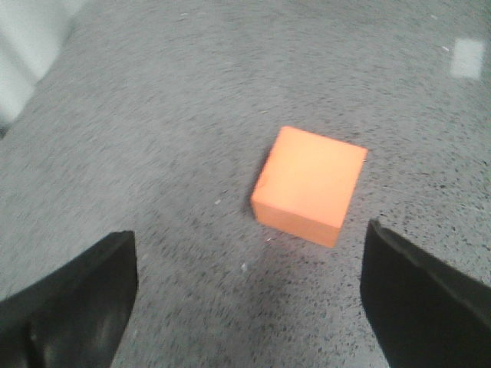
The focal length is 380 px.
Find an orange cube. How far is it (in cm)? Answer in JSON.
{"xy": [301, 198], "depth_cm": 24.9}
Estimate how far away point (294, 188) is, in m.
0.252
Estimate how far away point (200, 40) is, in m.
0.402
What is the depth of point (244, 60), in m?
0.382
